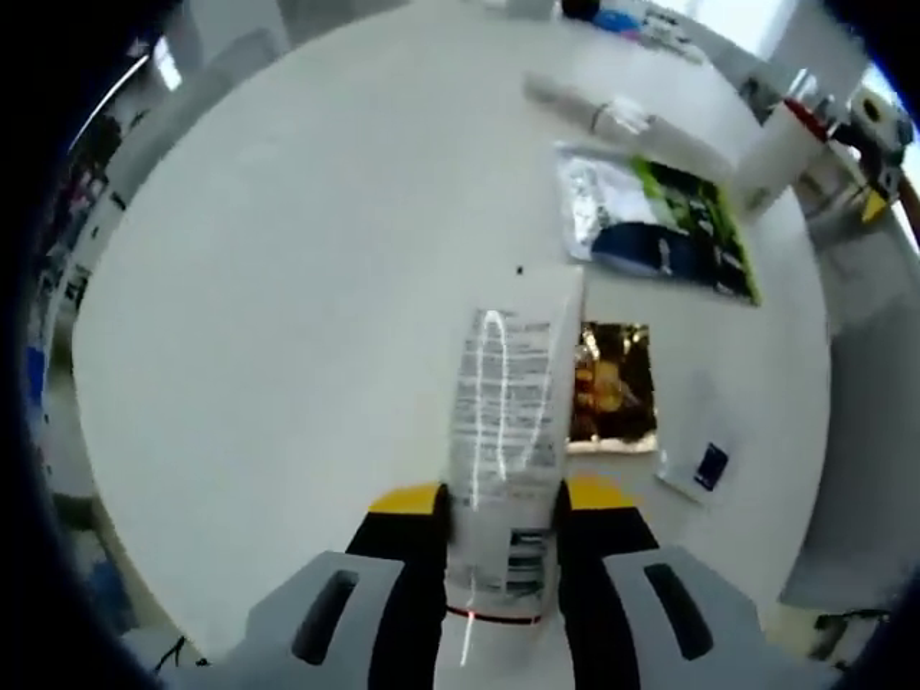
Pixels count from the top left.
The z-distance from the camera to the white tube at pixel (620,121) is seventeen centimetres.
